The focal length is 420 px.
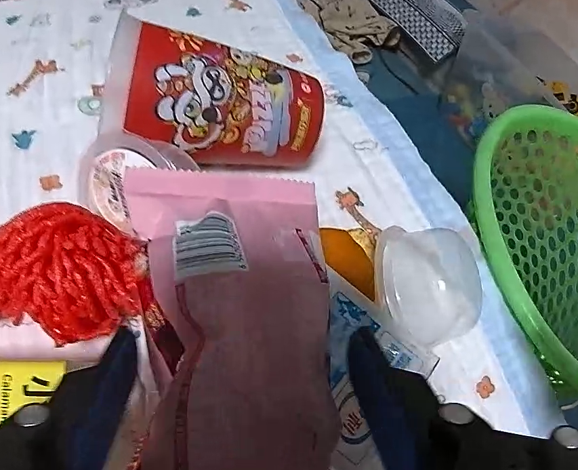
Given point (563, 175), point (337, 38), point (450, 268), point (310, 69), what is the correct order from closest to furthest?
point (450, 268), point (310, 69), point (563, 175), point (337, 38)

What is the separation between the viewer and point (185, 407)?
96mm

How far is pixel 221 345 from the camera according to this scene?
4.12 inches

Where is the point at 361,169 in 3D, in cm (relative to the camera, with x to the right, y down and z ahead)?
(4.8, -4.2, 26.9)

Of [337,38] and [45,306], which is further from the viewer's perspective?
[337,38]

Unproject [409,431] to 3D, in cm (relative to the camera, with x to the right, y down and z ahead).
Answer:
(2.5, 3.9, 7.5)

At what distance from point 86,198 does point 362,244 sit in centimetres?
13.4

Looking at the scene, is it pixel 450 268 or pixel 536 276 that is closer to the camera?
pixel 450 268

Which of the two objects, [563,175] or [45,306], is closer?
[45,306]

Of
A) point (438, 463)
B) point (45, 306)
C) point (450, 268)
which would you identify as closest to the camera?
point (438, 463)

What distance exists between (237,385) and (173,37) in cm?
16.3

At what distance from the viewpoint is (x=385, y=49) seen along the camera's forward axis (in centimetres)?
100.8

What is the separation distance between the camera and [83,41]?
0.29 m

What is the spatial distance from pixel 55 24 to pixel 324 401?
37.1 centimetres

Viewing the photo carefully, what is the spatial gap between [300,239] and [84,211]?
0.283 feet

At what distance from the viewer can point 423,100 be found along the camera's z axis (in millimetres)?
906

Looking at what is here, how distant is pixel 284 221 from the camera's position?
0.15 meters

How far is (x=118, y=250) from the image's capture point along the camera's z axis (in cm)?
15.1

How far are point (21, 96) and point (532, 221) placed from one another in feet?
1.69

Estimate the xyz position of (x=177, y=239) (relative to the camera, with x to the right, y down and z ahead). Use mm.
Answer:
(-35, 1, 130)

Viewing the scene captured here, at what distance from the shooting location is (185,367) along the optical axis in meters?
0.10

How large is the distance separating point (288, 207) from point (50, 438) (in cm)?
11.9

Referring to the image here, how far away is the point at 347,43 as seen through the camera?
3.027 feet
